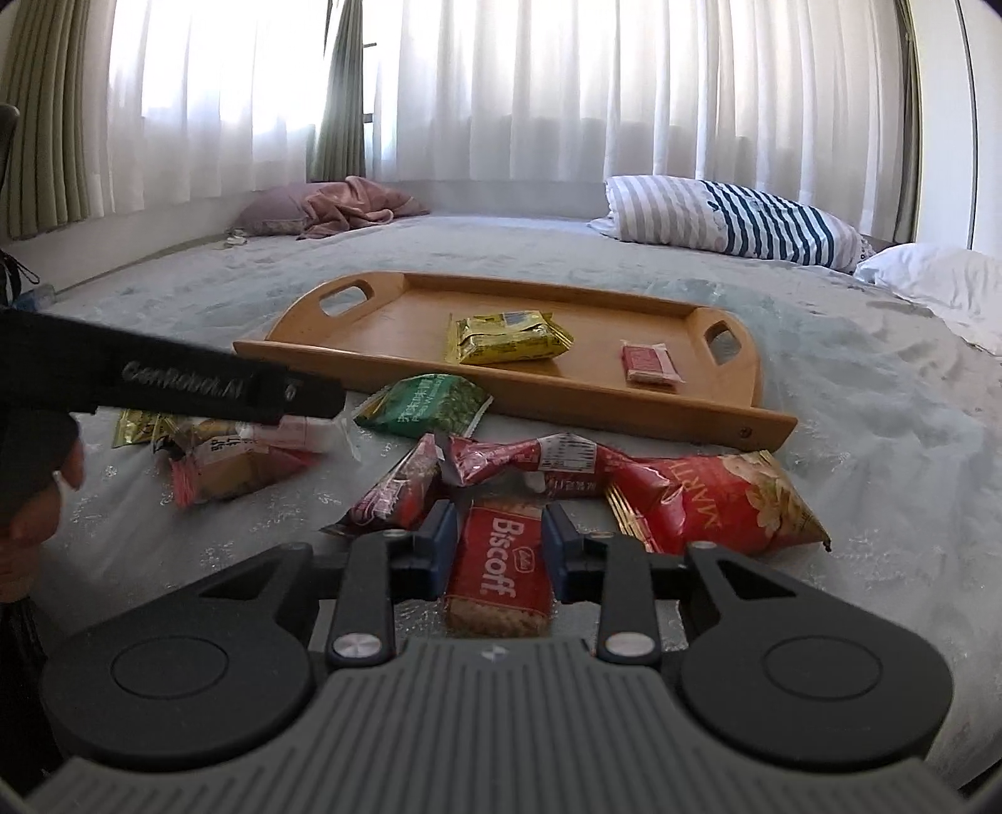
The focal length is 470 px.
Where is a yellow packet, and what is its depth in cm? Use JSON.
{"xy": [513, 334], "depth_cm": 32.2}
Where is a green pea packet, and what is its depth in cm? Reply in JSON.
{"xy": [419, 405], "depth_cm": 24.0}
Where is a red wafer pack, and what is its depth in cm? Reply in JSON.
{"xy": [499, 595], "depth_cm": 11.5}
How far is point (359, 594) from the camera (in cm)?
7.1
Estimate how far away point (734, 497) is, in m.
0.149
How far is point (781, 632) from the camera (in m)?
0.053
